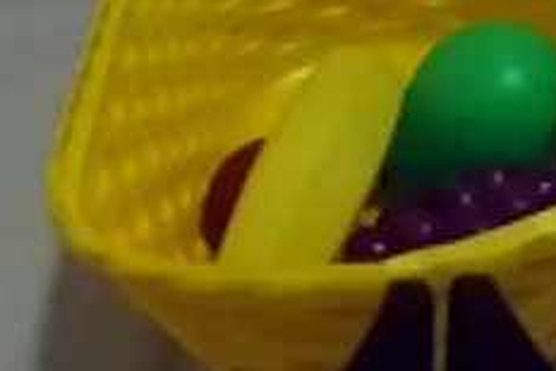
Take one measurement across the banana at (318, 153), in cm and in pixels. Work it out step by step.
Real size ≈ 3.8 cm
Edges: (272, 134), (374, 177)
Apparent size = sqrt((374 - 272)^2 + (177 - 134)^2) = 111 px
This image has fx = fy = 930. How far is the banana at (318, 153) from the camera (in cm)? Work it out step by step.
Depth = focal length * real size / apparent size = 930 * 3.8 / 111 = 31.8 cm
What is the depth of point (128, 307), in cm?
34.5
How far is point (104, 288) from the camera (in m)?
0.354
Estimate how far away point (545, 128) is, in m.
0.327
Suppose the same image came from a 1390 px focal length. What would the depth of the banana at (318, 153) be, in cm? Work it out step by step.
Depth = focal length * real size / apparent size = 1390 * 3.8 / 111 = 47.6 cm
